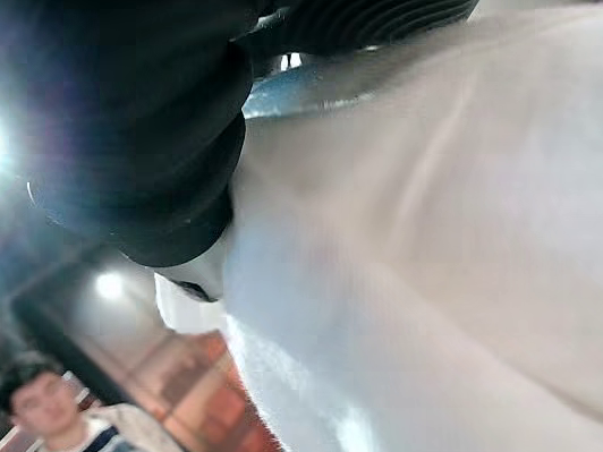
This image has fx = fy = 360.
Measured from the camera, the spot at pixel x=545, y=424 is 62 millimeters away.
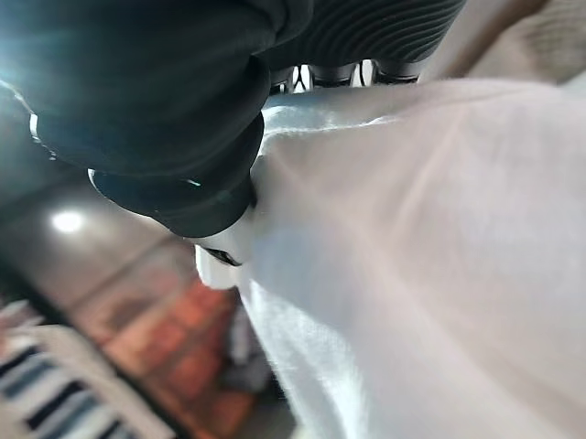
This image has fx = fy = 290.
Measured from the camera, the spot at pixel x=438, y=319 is 75 millimeters away.
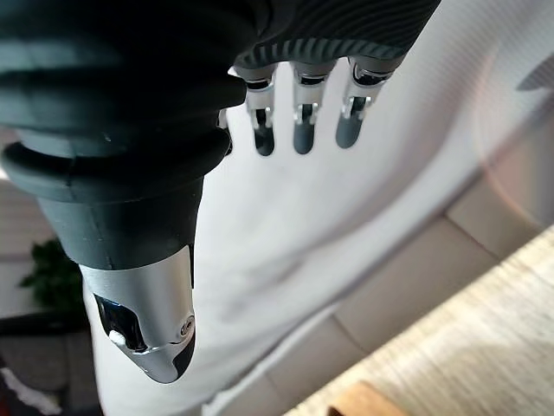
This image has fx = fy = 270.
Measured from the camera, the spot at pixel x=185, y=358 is 80 millimeters away.
